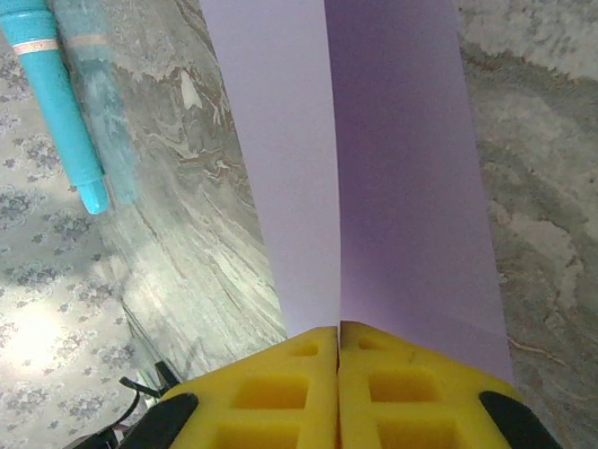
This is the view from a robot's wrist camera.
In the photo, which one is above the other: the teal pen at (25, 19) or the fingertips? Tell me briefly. In the photo, the teal pen at (25, 19) is above the fingertips.
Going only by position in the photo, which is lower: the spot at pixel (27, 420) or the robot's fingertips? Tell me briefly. The spot at pixel (27, 420) is lower in the photo.
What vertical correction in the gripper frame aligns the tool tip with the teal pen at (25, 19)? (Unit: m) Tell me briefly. It's 0.034 m up.
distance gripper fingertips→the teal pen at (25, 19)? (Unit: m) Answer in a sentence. The straight-line distance between the gripper tips and the teal pen at (25, 19) is 0.446 m.
